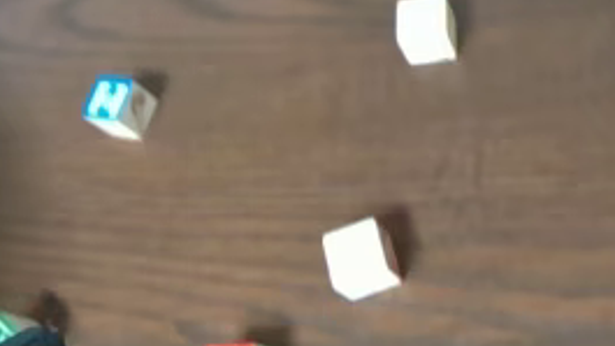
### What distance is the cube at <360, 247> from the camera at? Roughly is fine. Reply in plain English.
From where the picture was taken, the cube at <360, 247> is about 40 cm away.

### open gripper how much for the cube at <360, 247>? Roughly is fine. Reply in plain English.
The cube at <360, 247> has a width of 3 cm.

